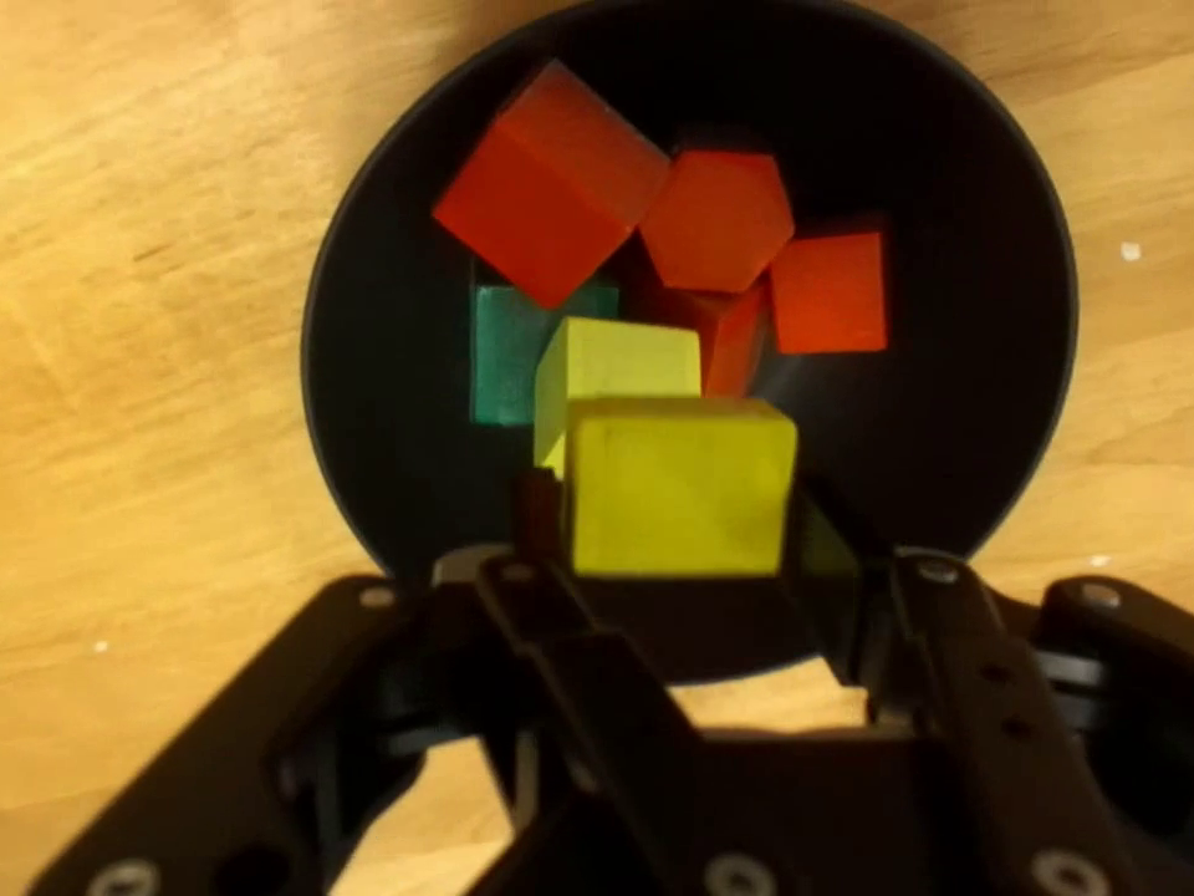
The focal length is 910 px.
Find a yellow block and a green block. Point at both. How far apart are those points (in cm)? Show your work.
Yellow block: at (683, 462), depth ≈ 15.3 cm
Green block: at (511, 325), depth ≈ 23.3 cm
Offset in the image plane ≈ 4.5 cm
Depth offset = 23.3 - 15.3 = 8.0 cm
Total distance = √(offset in the image plane² + depth offset²) = √(4.5² + 8.0²) = 9.2 cm
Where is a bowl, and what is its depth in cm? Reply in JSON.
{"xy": [927, 415], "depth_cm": 24.0}
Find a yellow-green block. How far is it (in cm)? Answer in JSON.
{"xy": [611, 359], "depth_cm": 20.5}
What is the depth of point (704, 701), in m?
0.339
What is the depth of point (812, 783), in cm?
8.9
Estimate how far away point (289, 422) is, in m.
0.287
